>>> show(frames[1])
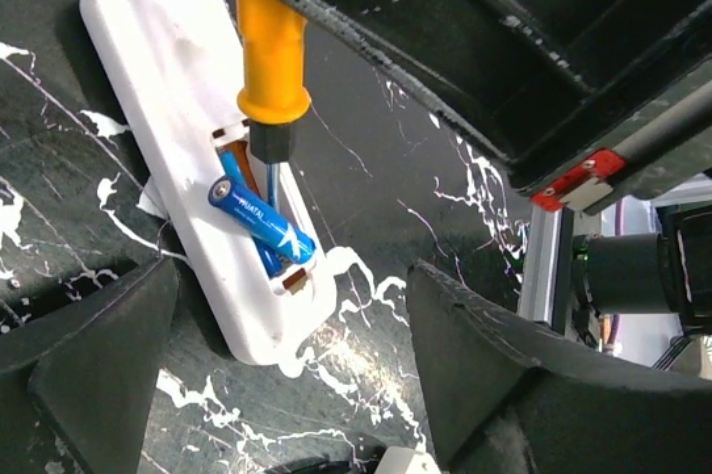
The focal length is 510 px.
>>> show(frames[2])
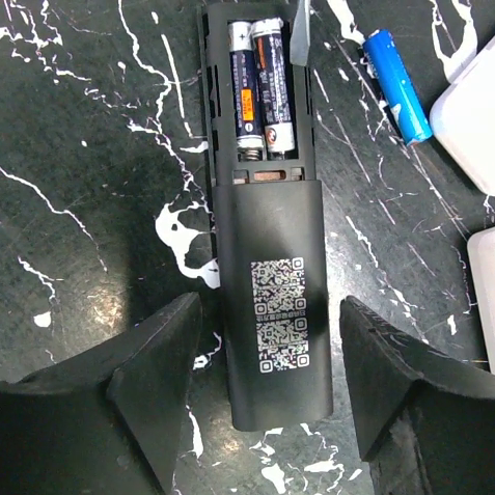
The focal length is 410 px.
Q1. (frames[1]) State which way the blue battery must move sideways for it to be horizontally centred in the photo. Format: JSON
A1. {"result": "right"}

